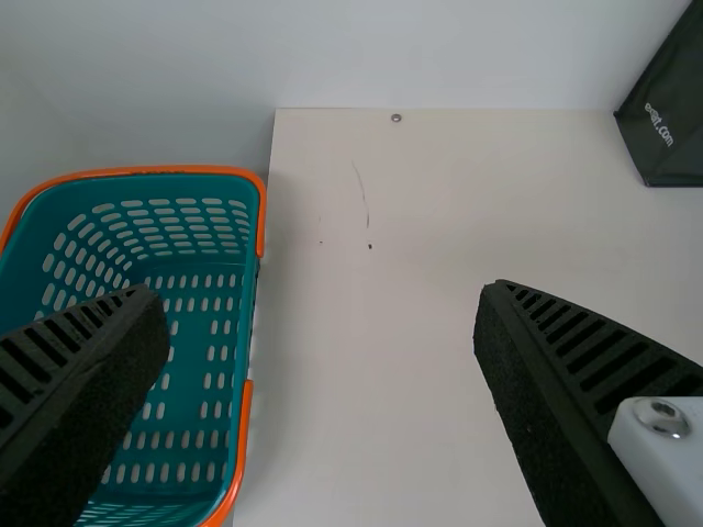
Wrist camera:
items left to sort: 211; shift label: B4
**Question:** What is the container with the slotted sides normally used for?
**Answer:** It is normally used for holding, storing or carrying things.

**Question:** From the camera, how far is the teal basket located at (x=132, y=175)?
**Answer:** 506 millimetres from the camera.

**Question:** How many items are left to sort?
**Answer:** 211 items

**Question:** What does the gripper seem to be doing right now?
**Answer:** Hovering open, holding nothing

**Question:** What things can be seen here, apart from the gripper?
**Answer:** Teal basket with orange trim, dark item with white lettering, white surface

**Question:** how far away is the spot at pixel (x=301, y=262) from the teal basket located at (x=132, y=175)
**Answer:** Close to 228 millimetres.

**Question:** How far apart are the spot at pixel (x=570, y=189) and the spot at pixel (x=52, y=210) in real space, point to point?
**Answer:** That's roughly 622 millimetres.

